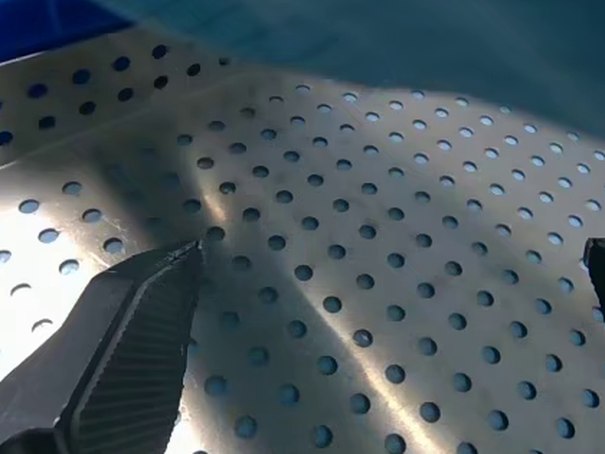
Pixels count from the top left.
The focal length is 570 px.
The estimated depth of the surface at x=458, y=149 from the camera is 255 millimetres.
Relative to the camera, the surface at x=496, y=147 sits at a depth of 260 millimetres.
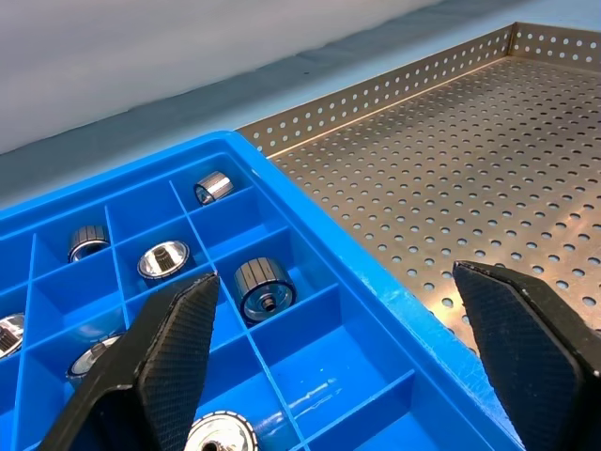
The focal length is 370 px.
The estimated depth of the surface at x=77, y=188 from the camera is 277 millimetres.
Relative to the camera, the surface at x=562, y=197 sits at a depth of 270 millimetres.
